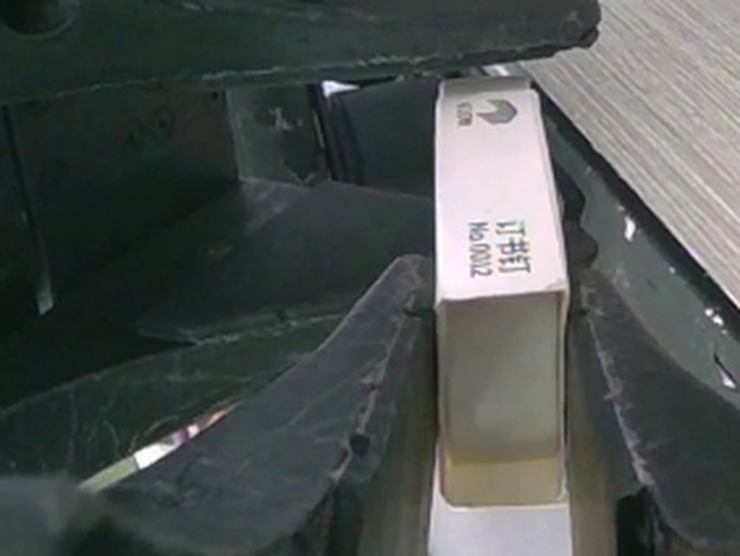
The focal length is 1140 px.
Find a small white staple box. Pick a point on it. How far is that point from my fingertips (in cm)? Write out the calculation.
Where the fingertips would meet: pixel (498, 286), depth ≈ 14.9 cm
Small white staple box: pixel (499, 245), depth ≈ 13.1 cm
Ahead = object depth - fingertip depth = 13.1 - 14.9 = -1.8 cm
Right of the fingertips ≈ 0.0 cm
Down from the fingertips ≈ -0.7 cm
Distance = √(ahead² + right² + down²) = √((-1.8)² + 0.0² + (-0.7)²) = 1.9 cm
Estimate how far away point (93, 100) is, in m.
0.188
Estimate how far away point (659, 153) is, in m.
0.397
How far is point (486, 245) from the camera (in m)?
0.132
